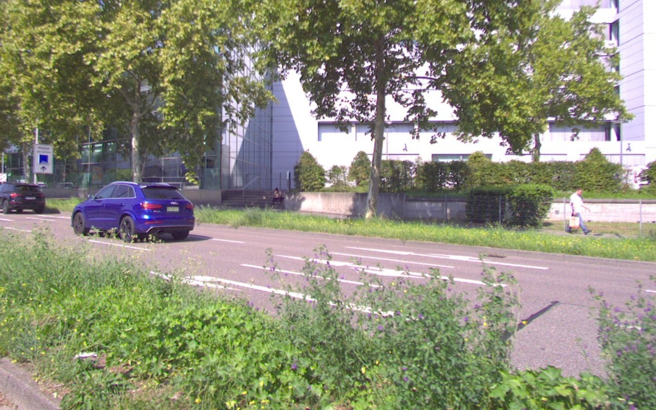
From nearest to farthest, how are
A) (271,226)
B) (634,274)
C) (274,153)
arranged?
1. (634,274)
2. (271,226)
3. (274,153)

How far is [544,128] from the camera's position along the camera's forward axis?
1660 centimetres

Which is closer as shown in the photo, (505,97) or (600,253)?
(600,253)

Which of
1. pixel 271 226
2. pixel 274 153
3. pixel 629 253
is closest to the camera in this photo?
pixel 629 253

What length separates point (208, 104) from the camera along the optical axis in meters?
23.0

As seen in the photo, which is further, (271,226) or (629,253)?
(271,226)

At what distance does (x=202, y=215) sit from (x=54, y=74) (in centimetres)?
1386

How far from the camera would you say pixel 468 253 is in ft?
40.3

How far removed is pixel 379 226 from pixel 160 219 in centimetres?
646

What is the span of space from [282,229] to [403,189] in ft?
40.6

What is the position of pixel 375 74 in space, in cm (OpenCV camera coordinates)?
(164, -438, 1684)

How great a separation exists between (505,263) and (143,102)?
26.1 m

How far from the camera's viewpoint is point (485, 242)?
41.7 ft

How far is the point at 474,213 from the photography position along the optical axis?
78.4 ft

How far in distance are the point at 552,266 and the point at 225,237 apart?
30.1 feet

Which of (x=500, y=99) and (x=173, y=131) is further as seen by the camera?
(x=173, y=131)

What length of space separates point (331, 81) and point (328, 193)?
32.6 ft

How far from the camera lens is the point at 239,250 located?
11.4 metres

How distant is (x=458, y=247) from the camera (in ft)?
42.3

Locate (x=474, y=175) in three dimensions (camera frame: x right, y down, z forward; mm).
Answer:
(8087, -1593, 27642)

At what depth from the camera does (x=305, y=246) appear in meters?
12.9

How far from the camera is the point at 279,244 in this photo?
44.4 ft

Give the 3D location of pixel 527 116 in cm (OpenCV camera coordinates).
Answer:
(635, -275, 1592)
